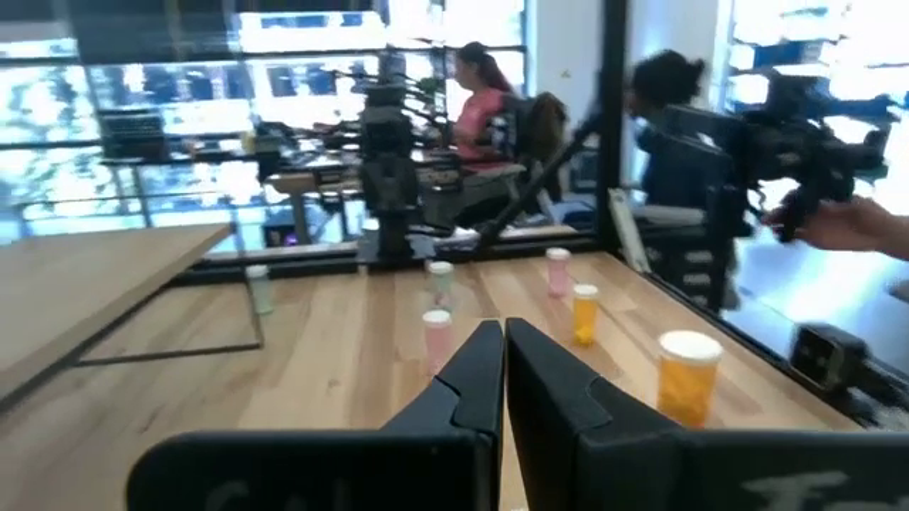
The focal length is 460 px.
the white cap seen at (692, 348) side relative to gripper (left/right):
right
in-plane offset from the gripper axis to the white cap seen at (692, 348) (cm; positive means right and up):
(16.8, -12.8)
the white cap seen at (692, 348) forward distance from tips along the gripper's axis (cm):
21.1
